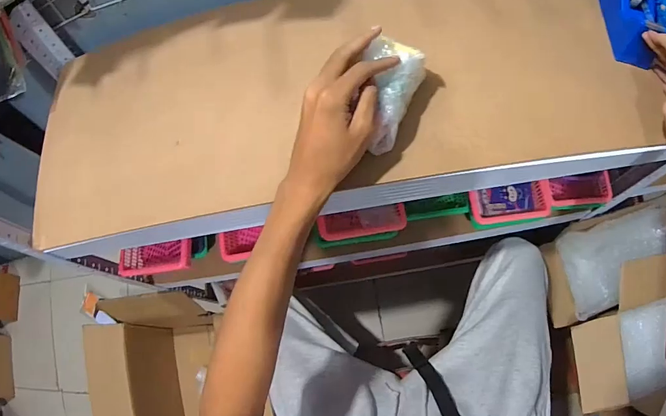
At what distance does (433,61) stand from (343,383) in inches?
17.55

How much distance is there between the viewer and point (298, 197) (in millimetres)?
354

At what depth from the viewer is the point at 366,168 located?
1.293ft

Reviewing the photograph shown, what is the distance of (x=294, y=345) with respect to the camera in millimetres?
581

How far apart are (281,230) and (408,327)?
79.8 cm

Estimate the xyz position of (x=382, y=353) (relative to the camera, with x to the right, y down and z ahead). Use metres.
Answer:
(0.122, 0.385, 1.006)

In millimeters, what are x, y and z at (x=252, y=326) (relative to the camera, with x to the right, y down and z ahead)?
(-72, 100, 332)

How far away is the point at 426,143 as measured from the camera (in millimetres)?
399

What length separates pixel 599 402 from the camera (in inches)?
23.34

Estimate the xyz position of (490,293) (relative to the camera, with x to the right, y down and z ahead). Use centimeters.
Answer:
(25.3, 14.0, 60.8)

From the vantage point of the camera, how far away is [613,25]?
40.5 cm

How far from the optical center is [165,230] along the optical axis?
0.415 meters

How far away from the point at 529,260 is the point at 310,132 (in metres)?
0.480

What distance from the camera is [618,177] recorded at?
571mm

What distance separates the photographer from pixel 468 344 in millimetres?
561
